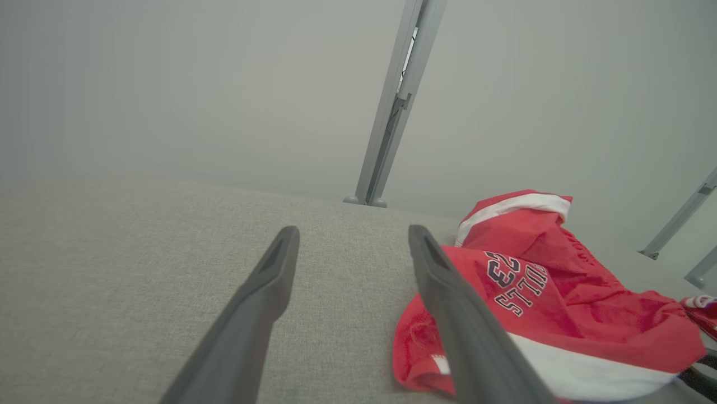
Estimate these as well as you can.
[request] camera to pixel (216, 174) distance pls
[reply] 637mm.
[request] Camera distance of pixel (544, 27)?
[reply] 558mm.
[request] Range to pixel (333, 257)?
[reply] 275mm.
